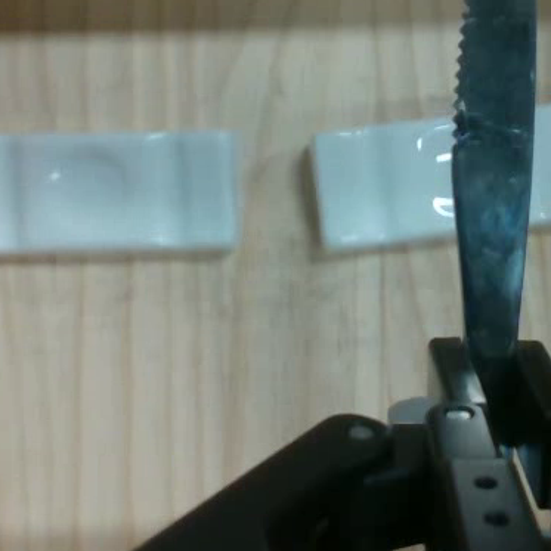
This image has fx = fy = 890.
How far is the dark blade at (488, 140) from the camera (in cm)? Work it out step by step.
True span ≈ 1.4 cm
Edges: (456, 139), (531, 143)
Span in the image = sqrt((531 - 456)^2 + (143 - 139)^2) = 75 px
Distance from the camera = focal length * true span / span in the image = 890 * 1.4 / 75 = 16.6 cm
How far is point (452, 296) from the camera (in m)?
0.345
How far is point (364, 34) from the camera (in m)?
0.349
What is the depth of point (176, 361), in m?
0.341
